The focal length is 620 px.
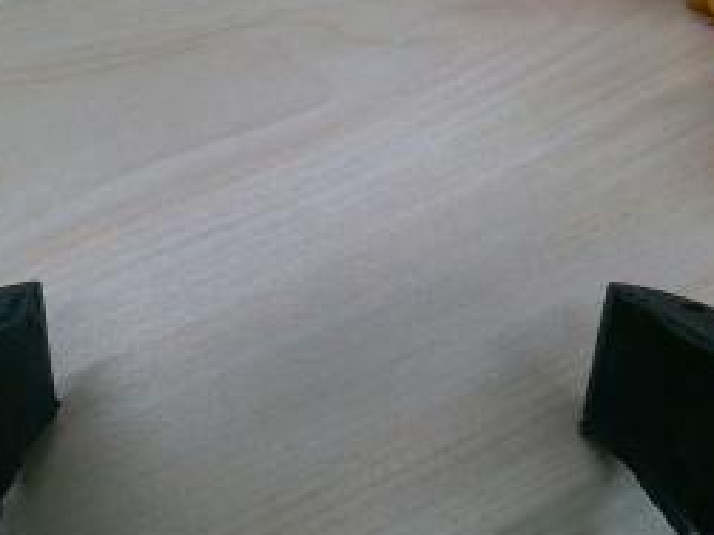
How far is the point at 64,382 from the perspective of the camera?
0.10 m

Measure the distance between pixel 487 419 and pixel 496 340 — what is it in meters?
0.01

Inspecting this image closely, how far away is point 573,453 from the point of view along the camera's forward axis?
4.02 inches

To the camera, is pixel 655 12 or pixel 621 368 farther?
pixel 655 12

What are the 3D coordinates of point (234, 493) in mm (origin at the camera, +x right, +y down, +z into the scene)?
(-19, 35, 92)

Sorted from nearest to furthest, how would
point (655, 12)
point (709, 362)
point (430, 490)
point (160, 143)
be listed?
1. point (709, 362)
2. point (430, 490)
3. point (160, 143)
4. point (655, 12)

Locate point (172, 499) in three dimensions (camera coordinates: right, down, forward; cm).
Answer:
(-2.8, 3.5, 9.0)

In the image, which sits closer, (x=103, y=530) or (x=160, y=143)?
(x=103, y=530)

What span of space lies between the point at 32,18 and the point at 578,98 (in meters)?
0.12

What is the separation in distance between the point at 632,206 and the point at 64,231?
0.356ft

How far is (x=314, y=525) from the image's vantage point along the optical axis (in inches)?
3.61

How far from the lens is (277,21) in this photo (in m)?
0.14

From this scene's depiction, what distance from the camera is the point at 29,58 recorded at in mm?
129

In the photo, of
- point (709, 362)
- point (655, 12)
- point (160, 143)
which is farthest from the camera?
point (655, 12)

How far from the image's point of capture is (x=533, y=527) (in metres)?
0.10

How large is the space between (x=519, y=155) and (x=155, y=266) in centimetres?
7.5

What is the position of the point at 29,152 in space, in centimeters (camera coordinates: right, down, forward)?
(-6.6, -2.4, 11.8)

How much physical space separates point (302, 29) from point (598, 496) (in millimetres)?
110

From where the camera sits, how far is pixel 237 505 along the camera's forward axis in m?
0.09

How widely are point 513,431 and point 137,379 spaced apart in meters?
0.06

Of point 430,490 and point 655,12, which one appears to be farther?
point 655,12

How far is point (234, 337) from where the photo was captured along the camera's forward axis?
10.4 cm

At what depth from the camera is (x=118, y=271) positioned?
107mm
